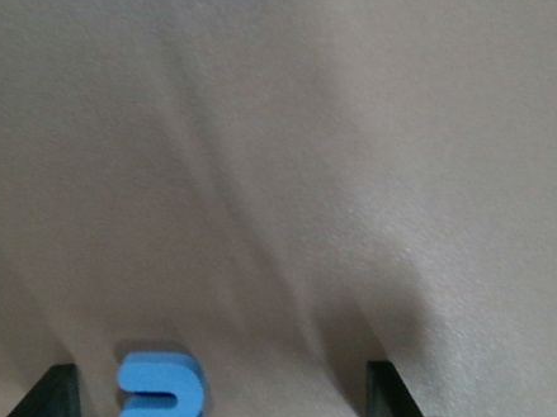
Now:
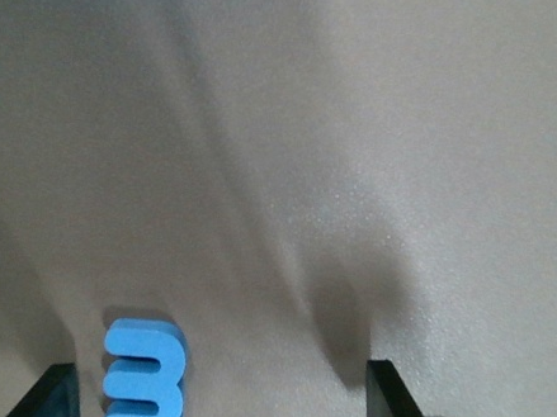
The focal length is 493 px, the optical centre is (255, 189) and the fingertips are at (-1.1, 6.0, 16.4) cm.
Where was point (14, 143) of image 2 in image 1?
[15, 178]
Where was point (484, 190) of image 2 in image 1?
[506, 194]
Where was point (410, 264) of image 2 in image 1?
[433, 277]
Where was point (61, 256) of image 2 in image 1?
[68, 290]
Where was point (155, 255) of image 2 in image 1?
[165, 284]
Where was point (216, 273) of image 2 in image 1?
[229, 299]
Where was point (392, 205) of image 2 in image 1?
[410, 216]
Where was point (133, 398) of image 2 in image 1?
out of view
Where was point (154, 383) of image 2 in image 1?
out of view
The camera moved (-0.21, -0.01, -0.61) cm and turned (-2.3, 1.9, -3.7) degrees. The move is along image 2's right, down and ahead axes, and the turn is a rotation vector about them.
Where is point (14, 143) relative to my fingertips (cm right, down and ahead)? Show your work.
Match in image 1: (15, 178)
Lens distortion: small
With the camera's turn undone = (15, 178) rotated by (2.3, -1.9, 3.7) degrees = (-4, 142)
Disparity in x = -4 - 14 = -18 px
Pixels from centre = -4 - 255 = -259 px
Depth = (focal length * move right - pixels from centre * move ahead) / disparity = (493 * (-0.21) - (-259) * (-0.61)) / (-18) = (-103.53 - 157.99) / (-18) = -261.52 / (-18) = 14.5 cm
Right of the camera = (x - centre x) * depth / focal length = (14 - 255) * 14.5 / 493 = -7.1 cm
Down from the camera = (y - centre y) * depth / focal length = (143 - 189) * 14.5 / 493 = -1.4 cm
From the fingertips = (right, down, depth) - fingertips = (-7.1, -1.4, 14.5) - (-1.1, 6.0, 16.4) = (-6.0, -7.4, -1.9) cm
Between the fingers? no
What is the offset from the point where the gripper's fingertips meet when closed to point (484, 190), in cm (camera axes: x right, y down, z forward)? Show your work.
Match in image 1: (506, 194)
Lens distortion: small
With the camera's turn undone = (506, 194) rotated by (2.3, -1.9, 3.7) degrees = (486, 190)
Disparity in x = 486 - 484 = 2 px, too small to triangulate
Depth by eye: about 14.9 cm
Right of the camera = (x - centre x) * depth / focal length = (484 - 255) * 14.9 / 493 = 6.9 cm
Down from the camera = (y - centre y) * depth / focal length = (190 - 189) * 14.9 / 493 = 0.0 cm
From the fingertips = (right, down, depth) - fingertips = (6.9, 0.0, 14.9) - (-1.1, 6.0, 16.4) = (8.0, -6.0, -1.5) cm
Between the fingers? no
